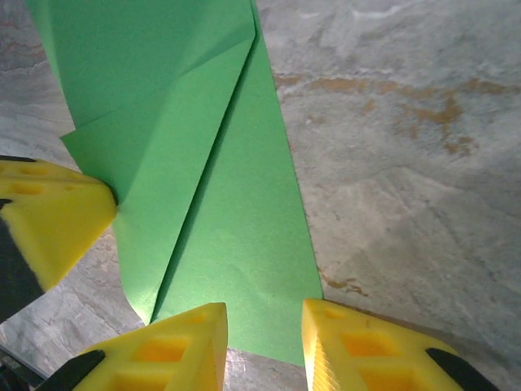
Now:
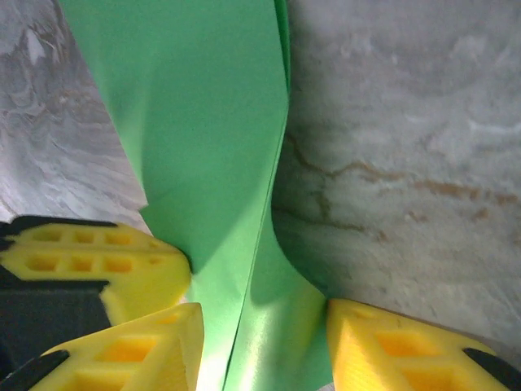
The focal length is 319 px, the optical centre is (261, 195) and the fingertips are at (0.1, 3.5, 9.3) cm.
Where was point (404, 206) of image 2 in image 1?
[304, 110]
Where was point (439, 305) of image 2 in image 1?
[341, 209]
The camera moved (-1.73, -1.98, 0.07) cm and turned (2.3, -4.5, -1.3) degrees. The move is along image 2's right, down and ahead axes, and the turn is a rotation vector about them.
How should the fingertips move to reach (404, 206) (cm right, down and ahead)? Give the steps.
In image 1: (304, 110)
Lens distortion: small
With the camera's turn undone = (304, 110) rotated by (-2.3, 4.5, 1.3) degrees = (331, 124)
Parallax in y = 124 − 206 = -82 px
Pixels from centre = 124 − 195 = -71 px
Depth = (focal length × move down − pixels from centre × move ahead) / parallax = (319 × (-1.98) − (-71) × 0.07) / (-82) = (-631.62 − (-4.97)) / (-82) = -626.65 / (-82) = 7.6 cm
Right of the camera = (x − centre x) × depth / focal length = (404 − 261) × 7.6 / 319 = 3.4 cm
Down from the camera = (y − centre y) × depth / focal length = (206 − 195) × 7.6 / 319 = 0.3 cm
From the fingertips = (right, down, depth) − fingertips = (3.4, 0.3, 7.6) − (0.1, 3.5, 9.3) = (3.3, -3.2, -1.7) cm
Is that point where the fingertips would close? no
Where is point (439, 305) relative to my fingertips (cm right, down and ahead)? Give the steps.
In image 1: (341, 209)
Lens distortion: small
With the camera's turn undone = (341, 209) rotated by (-2.3, 4.5, 1.3) degrees = (368, 224)
Parallax in y = 224 − 305 = -81 px
Pixels from centre = 224 − 195 = 29 px
Depth = (focal length × move down − pixels from centre × move ahead) / parallax = (319 × (-1.98) − 29 × 0.07) / (-81) = (-631.62 − 2.03) / (-81) = -633.65 / (-81) = 7.8 cm
Right of the camera = (x − centre x) × depth / focal length = (439 − 261) × 7.8 / 319 = 4.4 cm
Down from the camera = (y − centre y) × depth / focal length = (305 − 195) × 7.8 / 319 = 2.7 cm
From the fingertips = (right, down, depth) − fingertips = (4.4, 2.7, 7.8) − (0.1, 3.5, 9.3) = (4.3, -0.8, -1.5) cm
Is that point where the fingertips would close? maybe
